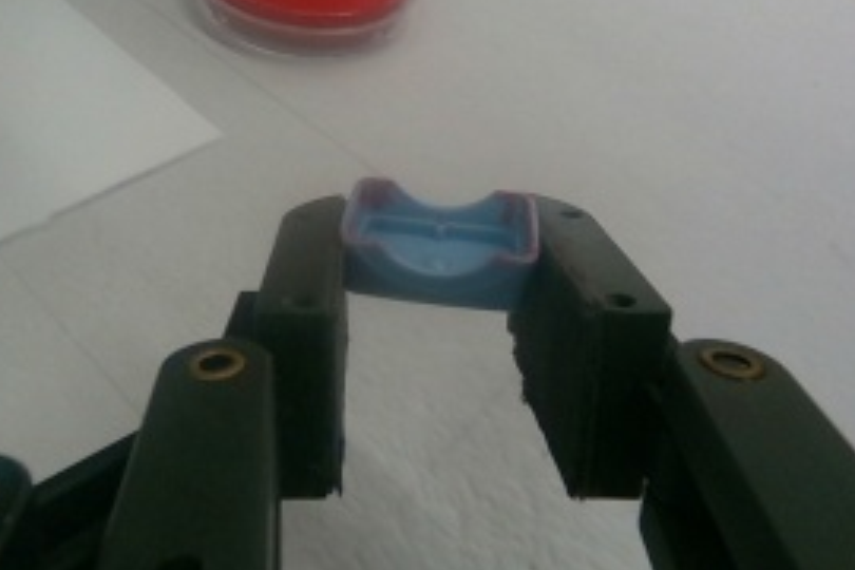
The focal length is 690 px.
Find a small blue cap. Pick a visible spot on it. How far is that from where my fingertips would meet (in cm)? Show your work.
Where the fingertips would meet: pixel (423, 254), depth ≈ 11.2 cm
Small blue cap: pixel (438, 245), depth ≈ 8.1 cm
Forward = object depth - fingertip depth = 8.1 - 11.2 = -3.1 cm
Right of the fingertips ≈ -0.1 cm
Down from the fingertips ≈ -0.3 cm
Total distance = √(forward² + right² + down²) = √((-3.1)² + (-0.1)² + (-0.3)²) = 3.1 cm
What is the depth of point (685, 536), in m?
0.061
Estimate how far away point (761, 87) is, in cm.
26.5
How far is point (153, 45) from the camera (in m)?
0.223
